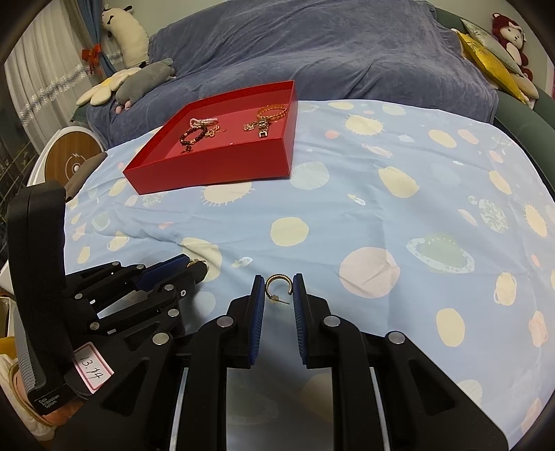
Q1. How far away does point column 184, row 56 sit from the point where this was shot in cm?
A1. Estimated at 101.8 centimetres.

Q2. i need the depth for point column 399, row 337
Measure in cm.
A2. Depth: 6.1 centimetres.

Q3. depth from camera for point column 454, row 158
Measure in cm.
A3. It's about 21.7 centimetres away.

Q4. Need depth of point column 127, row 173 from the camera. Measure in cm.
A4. Point column 127, row 173 sits about 24.8 centimetres away.

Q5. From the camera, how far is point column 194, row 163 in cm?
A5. 22.9 centimetres from the camera.

